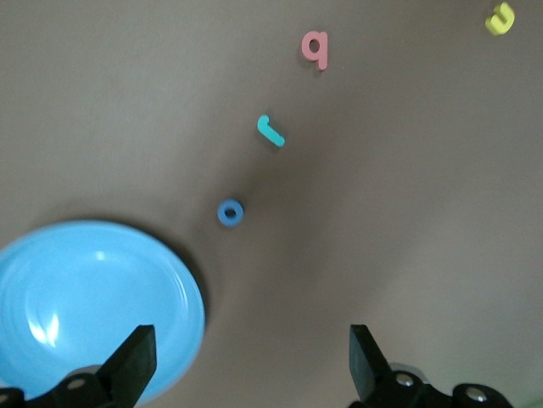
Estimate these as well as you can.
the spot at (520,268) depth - 42.0 cm.
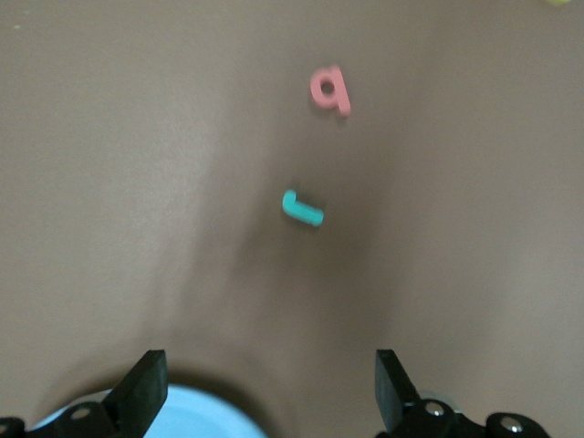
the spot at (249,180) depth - 25.4 cm.
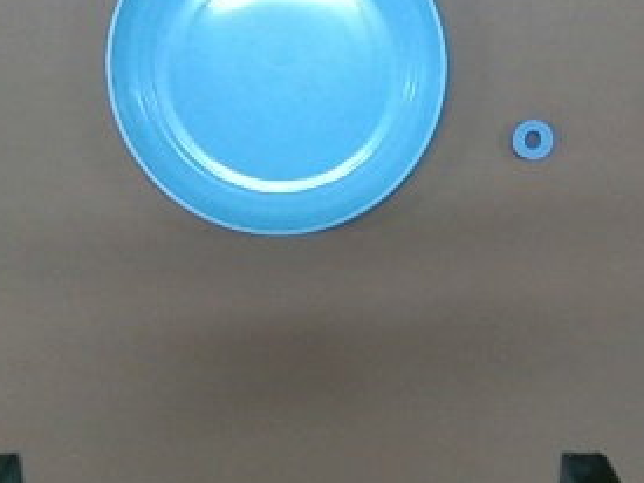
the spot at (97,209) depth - 56.6 cm.
